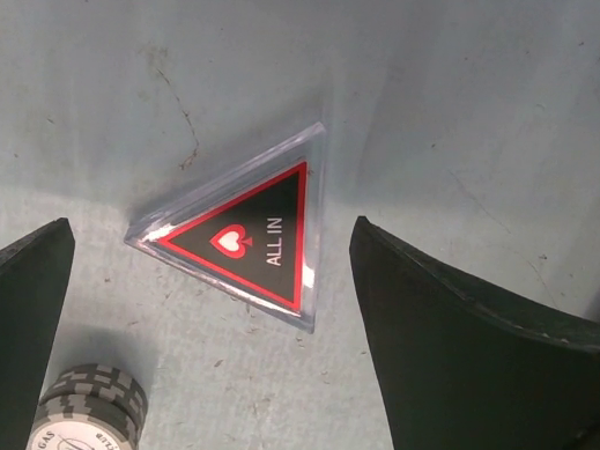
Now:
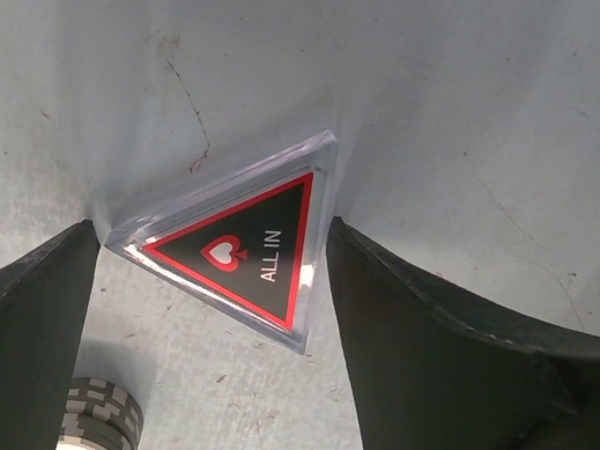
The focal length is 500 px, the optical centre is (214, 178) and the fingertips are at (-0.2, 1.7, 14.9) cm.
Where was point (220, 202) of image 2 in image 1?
[225, 194]
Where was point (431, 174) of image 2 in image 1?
[406, 164]
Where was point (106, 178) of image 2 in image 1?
[106, 177]
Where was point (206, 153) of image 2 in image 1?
[195, 151]
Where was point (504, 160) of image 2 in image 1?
[471, 151]
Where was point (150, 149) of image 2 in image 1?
[145, 149]
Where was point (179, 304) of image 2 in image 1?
[177, 293]
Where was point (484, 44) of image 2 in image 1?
[445, 45]
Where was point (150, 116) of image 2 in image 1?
[144, 119]
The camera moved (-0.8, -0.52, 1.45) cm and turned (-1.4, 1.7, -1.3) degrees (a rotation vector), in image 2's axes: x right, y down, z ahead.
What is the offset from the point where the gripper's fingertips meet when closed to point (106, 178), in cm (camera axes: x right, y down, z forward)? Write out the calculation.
In image 1: (106, 177)
Lens distortion: small
With the camera's turn undone = (106, 177) rotated by (1.4, -1.7, 1.3) degrees = (91, 162)
Disparity in y = 162 - 178 = -16 px
Pixels from centre = 162 - 178 = -16 px
Depth = (focal length * move down - pixels from centre * move ahead) / disparity = (500 * (-0.52) - (-16) * 1.45) / (-16) = (-260 - (-23.2)) / (-16) = -236.8 / (-16) = 14.8 cm
Right of the camera = (x - centre x) * depth / focal length = (106 - 214) * 14.8 / 500 = -3.2 cm
Down from the camera = (y - centre y) * depth / focal length = (178 - 178) * 14.8 / 500 = 0.0 cm
From the fingertips = (right, down, depth) - fingertips = (-3.2, 0.0, 14.8) - (-0.2, 1.7, 14.9) = (-3.0, -1.7, -0.1) cm
Between the fingers? maybe
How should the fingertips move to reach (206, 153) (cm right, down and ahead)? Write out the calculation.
In image 1: (195, 151)
Lens distortion: small
With the camera's turn undone = (195, 151) rotated by (1.4, -1.7, 1.3) degrees = (181, 138)
Disparity in x = 181 - 206 = -25 px
Pixels from centre = 181 - 214 = -33 px
Depth = (focal length * move right - pixels from centre * move ahead) / disparity = (500 * (-0.8) - (-33) * 1.45) / (-25) = (-400 - (-47.85)) / (-25) = -352.15 / (-25) = 14.1 cm
Right of the camera = (x - centre x) * depth / focal length = (206 - 214) * 14.1 / 500 = -0.2 cm
Down from the camera = (y - centre y) * depth / focal length = (153 - 178) * 14.1 / 500 = -0.7 cm
From the fingertips = (right, down, depth) - fingertips = (-0.2, -0.7, 14.1) - (-0.2, 1.7, 14.9) = (0.0, -2.4, -0.8) cm
Between the fingers? no
